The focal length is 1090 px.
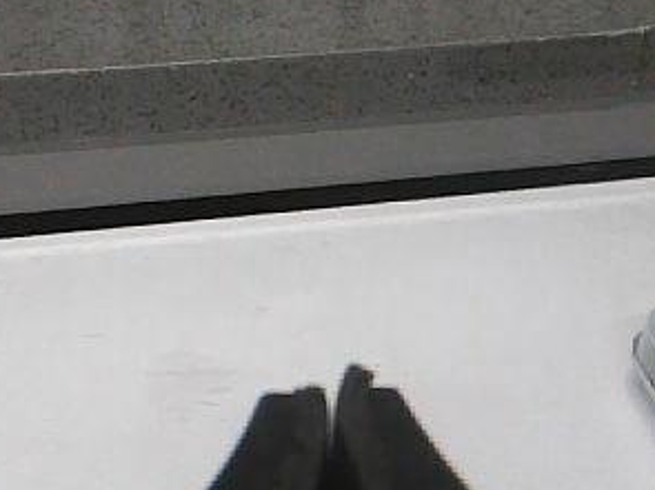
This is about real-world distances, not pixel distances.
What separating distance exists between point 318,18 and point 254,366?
0.200m

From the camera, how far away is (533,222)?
59.3cm

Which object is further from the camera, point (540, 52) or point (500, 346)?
point (540, 52)

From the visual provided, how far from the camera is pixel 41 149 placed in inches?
22.03

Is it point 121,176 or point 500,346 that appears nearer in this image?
point 500,346

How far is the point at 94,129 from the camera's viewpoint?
1.810 feet

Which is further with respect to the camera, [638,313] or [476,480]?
[638,313]

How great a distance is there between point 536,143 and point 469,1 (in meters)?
0.088

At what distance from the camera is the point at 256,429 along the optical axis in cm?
11.4

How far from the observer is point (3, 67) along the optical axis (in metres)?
0.535

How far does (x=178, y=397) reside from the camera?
1.580ft

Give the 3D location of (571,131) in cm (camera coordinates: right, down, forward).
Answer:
(13.8, -6.4, 61.6)

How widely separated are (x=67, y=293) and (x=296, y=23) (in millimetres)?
186

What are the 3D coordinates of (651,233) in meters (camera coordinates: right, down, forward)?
(0.173, -0.006, 0.583)

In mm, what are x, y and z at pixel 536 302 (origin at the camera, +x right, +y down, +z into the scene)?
(102, 28, 536)

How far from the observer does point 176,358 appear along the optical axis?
0.504m

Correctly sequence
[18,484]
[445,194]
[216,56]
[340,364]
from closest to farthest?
[18,484], [340,364], [216,56], [445,194]

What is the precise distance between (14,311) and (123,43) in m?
0.147

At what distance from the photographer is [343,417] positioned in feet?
0.376

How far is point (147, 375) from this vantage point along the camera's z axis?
0.494 m

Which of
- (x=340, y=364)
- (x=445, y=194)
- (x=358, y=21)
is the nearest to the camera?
(x=340, y=364)

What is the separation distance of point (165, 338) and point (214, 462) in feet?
0.280

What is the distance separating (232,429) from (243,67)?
7.31 inches
